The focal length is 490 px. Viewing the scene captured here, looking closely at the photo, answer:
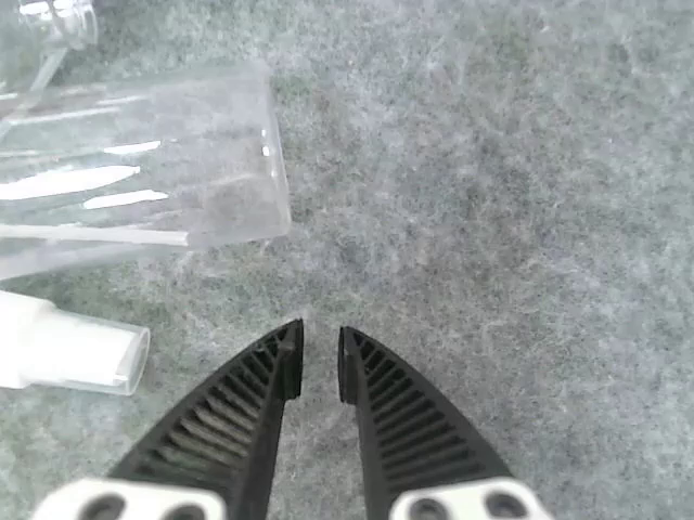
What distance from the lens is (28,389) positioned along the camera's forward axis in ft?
0.448

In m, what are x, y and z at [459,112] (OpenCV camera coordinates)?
(0.032, -0.046, 0.151)

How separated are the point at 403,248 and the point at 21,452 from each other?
122 millimetres

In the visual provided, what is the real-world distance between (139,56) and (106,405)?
4.02 inches

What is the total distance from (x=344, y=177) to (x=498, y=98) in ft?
0.178

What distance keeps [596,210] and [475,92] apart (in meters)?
0.052

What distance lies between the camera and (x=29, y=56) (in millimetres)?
143

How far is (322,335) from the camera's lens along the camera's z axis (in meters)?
0.143

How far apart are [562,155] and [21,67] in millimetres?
164

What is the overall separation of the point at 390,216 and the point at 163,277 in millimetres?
69

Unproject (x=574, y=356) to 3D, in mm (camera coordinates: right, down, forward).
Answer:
(65, 29, 147)

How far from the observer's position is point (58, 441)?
0.136 metres

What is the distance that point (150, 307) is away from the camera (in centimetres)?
14.0

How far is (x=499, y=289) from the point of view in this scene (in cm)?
14.7

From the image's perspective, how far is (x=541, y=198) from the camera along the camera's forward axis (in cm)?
15.0

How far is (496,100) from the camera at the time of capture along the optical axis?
152 mm

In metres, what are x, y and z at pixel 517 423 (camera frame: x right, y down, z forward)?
(0.047, 0.048, 0.144)

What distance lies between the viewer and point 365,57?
0.151 metres
